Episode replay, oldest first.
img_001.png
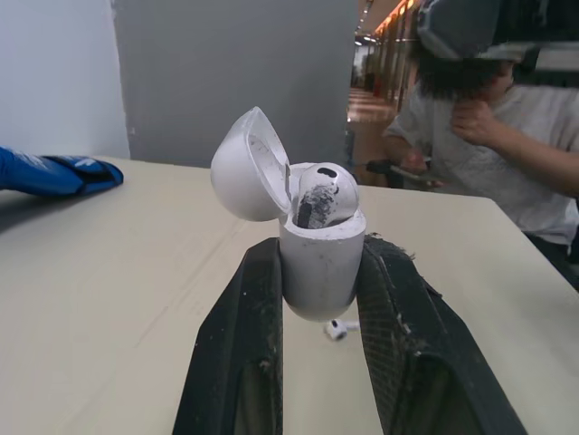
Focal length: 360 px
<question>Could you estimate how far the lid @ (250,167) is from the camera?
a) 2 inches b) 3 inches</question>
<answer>b) 3 inches</answer>
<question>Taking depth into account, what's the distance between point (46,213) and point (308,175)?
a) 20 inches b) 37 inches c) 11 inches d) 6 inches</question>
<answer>a) 20 inches</answer>
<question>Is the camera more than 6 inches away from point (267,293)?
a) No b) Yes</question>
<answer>a) No</answer>
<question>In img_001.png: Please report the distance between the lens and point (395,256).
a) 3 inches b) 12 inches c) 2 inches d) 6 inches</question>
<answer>a) 3 inches</answer>
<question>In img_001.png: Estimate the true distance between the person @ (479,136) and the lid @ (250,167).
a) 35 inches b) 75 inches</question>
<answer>a) 35 inches</answer>
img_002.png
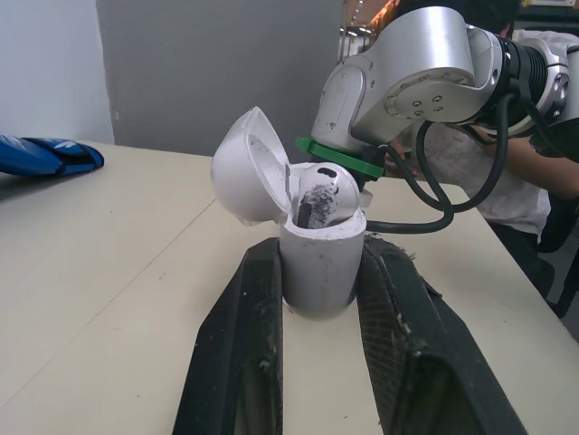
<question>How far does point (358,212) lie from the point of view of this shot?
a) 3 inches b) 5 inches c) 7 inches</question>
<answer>a) 3 inches</answer>
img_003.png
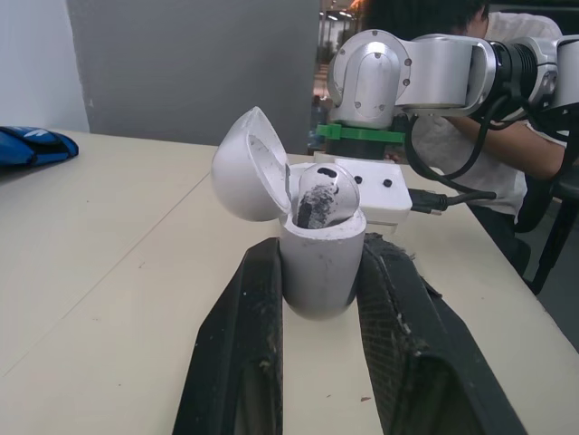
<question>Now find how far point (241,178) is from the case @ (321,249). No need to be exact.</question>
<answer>1 inch</answer>
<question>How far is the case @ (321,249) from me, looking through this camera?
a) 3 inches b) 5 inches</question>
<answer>a) 3 inches</answer>
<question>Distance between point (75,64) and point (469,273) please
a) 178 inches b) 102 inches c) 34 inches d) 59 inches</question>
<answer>c) 34 inches</answer>
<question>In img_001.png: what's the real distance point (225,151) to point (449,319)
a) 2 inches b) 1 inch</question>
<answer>a) 2 inches</answer>
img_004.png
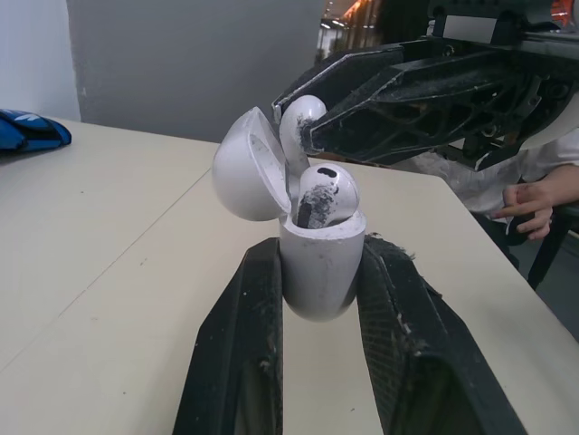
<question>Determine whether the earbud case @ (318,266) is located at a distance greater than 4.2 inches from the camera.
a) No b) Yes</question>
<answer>a) No</answer>
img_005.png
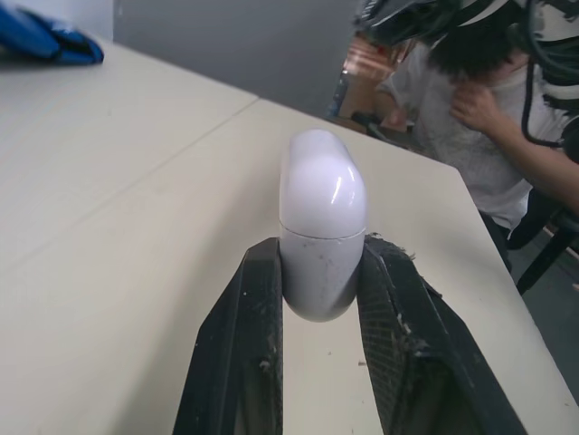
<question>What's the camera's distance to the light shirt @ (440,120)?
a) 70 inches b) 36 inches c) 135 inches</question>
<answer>b) 36 inches</answer>
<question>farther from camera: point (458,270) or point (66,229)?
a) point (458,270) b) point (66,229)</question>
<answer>a) point (458,270)</answer>
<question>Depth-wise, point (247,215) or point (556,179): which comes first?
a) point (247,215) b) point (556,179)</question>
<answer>a) point (247,215)</answer>
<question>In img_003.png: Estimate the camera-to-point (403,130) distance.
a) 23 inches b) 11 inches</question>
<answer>b) 11 inches</answer>
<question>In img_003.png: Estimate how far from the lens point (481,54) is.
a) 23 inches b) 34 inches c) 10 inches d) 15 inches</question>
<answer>c) 10 inches</answer>
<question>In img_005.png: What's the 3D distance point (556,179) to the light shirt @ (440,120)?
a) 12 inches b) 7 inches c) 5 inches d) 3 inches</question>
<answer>a) 12 inches</answer>
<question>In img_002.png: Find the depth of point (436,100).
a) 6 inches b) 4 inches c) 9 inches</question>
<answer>c) 9 inches</answer>
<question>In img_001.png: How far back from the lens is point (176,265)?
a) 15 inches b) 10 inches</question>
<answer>a) 15 inches</answer>
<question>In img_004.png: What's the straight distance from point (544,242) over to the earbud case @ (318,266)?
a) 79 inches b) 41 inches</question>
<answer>b) 41 inches</answer>
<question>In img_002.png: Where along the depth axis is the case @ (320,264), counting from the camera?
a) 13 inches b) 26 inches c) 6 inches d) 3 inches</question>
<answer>d) 3 inches</answer>
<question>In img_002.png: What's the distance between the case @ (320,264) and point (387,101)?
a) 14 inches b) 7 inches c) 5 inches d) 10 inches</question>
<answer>b) 7 inches</answer>
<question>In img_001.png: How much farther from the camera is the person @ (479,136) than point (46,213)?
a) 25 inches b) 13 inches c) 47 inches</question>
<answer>b) 13 inches</answer>
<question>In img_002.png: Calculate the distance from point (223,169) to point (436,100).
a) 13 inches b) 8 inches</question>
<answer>b) 8 inches</answer>
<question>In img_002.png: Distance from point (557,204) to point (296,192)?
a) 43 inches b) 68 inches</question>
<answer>a) 43 inches</answer>
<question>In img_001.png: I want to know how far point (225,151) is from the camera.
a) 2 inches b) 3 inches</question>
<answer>b) 3 inches</answer>
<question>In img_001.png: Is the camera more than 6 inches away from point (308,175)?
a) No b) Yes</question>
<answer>a) No</answer>
